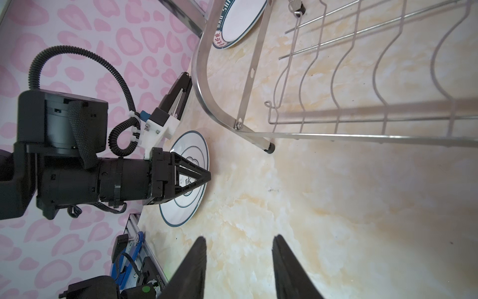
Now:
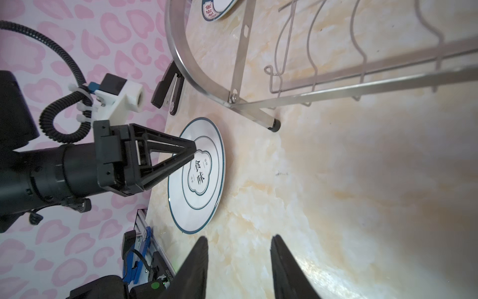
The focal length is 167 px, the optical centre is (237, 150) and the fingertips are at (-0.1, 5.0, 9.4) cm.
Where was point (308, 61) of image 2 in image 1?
[299, 100]
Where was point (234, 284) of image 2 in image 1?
[224, 287]
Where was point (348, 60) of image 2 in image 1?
[330, 104]
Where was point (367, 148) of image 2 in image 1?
[341, 175]
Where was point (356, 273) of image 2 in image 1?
[329, 277]
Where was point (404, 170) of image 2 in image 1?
[367, 195]
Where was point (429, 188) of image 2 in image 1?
[383, 210]
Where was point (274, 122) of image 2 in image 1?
[269, 146]
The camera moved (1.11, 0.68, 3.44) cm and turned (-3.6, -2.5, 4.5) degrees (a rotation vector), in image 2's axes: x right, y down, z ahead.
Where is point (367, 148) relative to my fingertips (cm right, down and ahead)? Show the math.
Match in image 1: (341, 175)
Lens distortion: small
With the camera's turn undone = (341, 175) rotated by (3.6, 2.5, -4.5) degrees = (352, 156)
Shift in x = 352 - 367 = -15 px
Pixels from centre = 352 - 237 = 115 px
Depth = (focal length × move right - pixels from centre × move ahead) / shift = (167 × 1.11 - 115 × 3.44) / (-15) = (185.37 - 395.6) / (-15) = -210.23 / (-15) = 14.0 cm
Right of the camera = (x - centre x) × depth / focal length = (367 - 237) × 14.0 / 167 = 10.9 cm
Down from the camera = (y - centre y) × depth / focal length = (148 - 150) × 14.0 / 167 = -0.2 cm
From the fingertips = (right, down, depth) - fingertips = (10.9, -0.2, 14.0) - (-0.1, 5.0, 9.4) = (11.0, -5.2, 4.6) cm
Is that point where the fingertips would close? no
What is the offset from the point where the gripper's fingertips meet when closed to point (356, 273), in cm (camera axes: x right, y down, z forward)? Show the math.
Match in image 1: (329, 277)
Lens distortion: small, but non-square pixels can throw off triangulation
Depth ≈ 13.8 cm
Right of the camera ≈ 9.9 cm
Down from the camera ≈ 9.6 cm
From the fingertips = (right, down, depth) - fingertips = (9.9, 9.6, 13.8) - (-0.1, 5.0, 9.4) = (10.0, 4.6, 4.4) cm
Is that point where the fingertips would close? no
